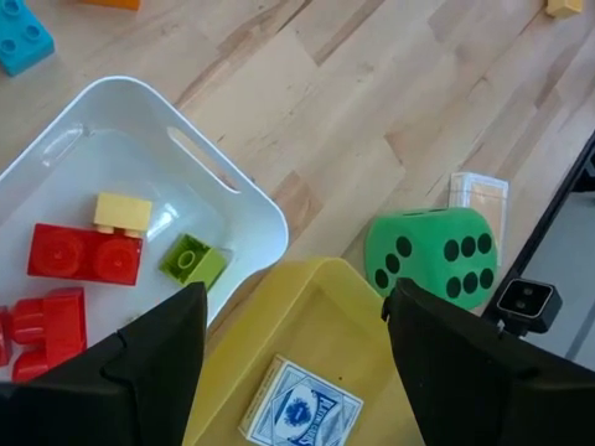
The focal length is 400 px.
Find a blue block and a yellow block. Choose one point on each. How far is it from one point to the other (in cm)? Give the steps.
Blue block: at (4, 24), depth ≈ 22.7 cm
Yellow block: at (123, 212), depth ≈ 24.3 cm
Difference in the image plane ≈ 12.5 cm
Depth difference = 24.3 - 22.7 = 1.6 cm
Total distance = √(difference in the image plane² + depth difference²) = √(12.5² + 1.6²) = 12.6 cm
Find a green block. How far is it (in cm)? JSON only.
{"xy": [431, 245], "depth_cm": 30.0}
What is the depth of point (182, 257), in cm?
27.1
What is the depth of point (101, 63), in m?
0.268
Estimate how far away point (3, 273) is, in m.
0.244
